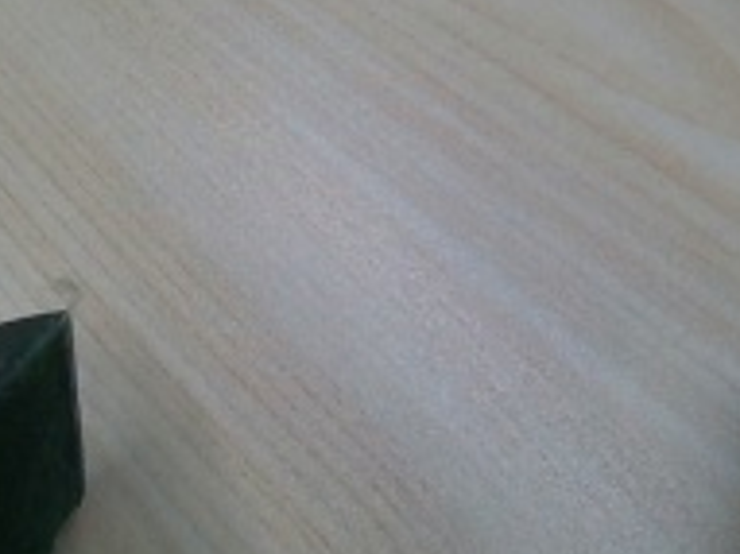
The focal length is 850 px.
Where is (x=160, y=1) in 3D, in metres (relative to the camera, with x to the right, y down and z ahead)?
(-0.035, -0.045, 0.139)

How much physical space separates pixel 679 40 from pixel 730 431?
0.065 m

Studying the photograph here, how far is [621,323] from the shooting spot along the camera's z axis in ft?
0.365

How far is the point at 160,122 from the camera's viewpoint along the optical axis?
0.417ft

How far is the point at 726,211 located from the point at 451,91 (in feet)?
0.144

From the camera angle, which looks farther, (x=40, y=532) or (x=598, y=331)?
(x=598, y=331)

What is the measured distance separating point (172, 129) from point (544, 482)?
0.241 ft

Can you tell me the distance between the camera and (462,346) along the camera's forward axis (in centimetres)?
10.9

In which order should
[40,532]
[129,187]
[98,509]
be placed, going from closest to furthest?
1. [40,532]
2. [98,509]
3. [129,187]

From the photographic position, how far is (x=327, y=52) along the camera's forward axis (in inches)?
5.27

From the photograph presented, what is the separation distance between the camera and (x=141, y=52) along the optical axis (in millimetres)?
134

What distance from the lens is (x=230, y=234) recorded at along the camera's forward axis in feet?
0.386

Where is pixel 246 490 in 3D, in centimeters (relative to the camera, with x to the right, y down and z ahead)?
(-1.5, 2.6, 10.1)

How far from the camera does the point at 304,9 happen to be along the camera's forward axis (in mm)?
139

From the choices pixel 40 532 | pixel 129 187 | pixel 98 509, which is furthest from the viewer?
pixel 129 187

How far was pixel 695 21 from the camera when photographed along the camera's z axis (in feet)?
0.451

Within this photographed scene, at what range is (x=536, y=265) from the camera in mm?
115

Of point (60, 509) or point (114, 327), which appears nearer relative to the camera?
point (60, 509)

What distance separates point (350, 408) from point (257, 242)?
1.09 inches

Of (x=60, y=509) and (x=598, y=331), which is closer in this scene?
(x=60, y=509)

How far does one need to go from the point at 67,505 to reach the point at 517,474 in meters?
0.052

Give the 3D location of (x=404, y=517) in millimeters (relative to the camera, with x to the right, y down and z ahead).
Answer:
(4, 28, 99)
